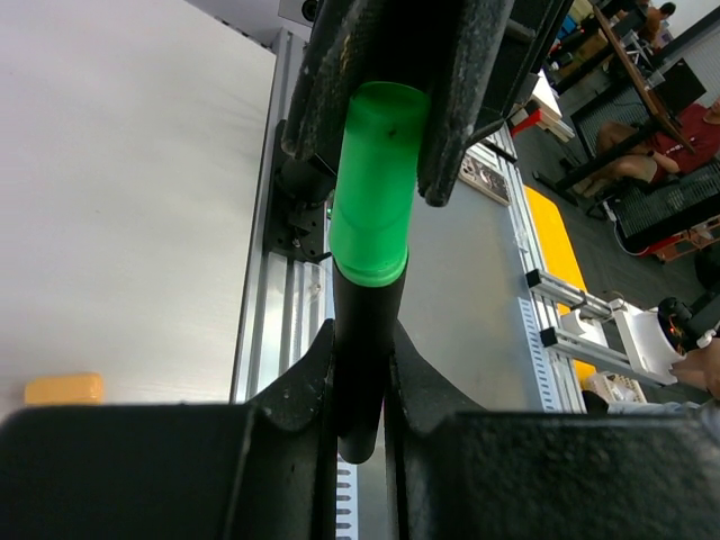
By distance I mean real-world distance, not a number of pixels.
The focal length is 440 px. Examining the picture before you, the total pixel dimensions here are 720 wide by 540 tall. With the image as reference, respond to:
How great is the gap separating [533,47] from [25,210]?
0.389 meters

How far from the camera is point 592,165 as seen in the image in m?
3.560

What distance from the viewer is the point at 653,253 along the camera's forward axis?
4.396m

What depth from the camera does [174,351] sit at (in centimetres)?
36.7

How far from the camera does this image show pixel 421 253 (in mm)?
634

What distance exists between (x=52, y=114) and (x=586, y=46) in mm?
4805

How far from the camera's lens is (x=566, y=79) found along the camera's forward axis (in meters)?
4.091

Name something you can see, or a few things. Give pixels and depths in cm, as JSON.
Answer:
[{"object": "black pen", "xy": [362, 321], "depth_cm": 10.1}, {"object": "green cap", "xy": [377, 180], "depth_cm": 7.3}]

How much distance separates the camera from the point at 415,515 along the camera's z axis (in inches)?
2.38

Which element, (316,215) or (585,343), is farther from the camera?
(585,343)

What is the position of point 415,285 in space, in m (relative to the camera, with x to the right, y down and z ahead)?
(0.066, 0.018, 0.593)

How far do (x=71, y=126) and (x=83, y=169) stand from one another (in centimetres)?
4.6

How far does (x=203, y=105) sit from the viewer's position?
0.507 m

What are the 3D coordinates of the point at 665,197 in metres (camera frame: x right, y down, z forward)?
(2.788, -0.694, 4.067)

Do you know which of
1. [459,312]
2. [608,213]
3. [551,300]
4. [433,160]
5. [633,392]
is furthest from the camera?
[608,213]

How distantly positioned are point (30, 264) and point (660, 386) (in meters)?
1.066

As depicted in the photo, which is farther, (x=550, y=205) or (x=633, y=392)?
(x=550, y=205)

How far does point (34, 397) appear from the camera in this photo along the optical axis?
28.4cm
